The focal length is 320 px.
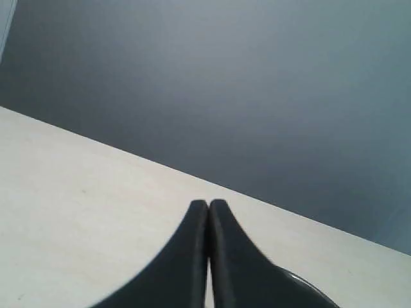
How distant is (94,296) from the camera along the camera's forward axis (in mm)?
333
